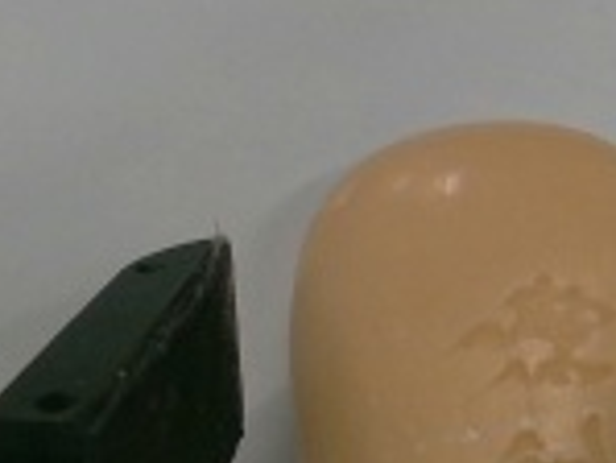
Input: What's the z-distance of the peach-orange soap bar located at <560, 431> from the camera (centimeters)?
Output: 9.7 centimeters
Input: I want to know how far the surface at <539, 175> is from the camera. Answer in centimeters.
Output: 11.8 centimeters
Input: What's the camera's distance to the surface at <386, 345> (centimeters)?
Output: 10.7 centimeters
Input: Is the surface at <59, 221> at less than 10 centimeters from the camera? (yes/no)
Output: no
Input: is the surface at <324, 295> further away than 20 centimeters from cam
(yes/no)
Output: no
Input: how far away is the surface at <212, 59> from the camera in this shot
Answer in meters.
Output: 0.157 meters
